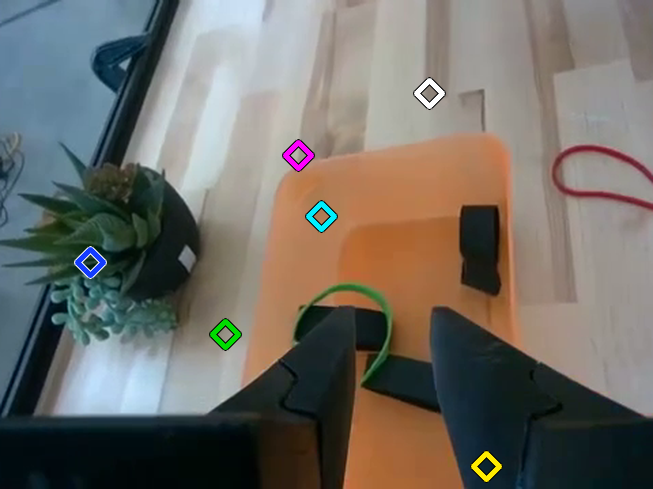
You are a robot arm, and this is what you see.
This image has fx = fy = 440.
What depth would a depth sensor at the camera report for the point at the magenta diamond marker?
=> 353 millimetres
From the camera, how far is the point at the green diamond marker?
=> 315 millimetres
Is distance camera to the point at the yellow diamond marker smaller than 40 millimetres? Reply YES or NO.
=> NO
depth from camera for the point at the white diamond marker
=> 319 millimetres
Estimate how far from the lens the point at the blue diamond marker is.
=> 279 millimetres
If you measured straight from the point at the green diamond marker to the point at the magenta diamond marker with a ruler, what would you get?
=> 148 millimetres
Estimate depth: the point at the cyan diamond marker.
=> 278 millimetres
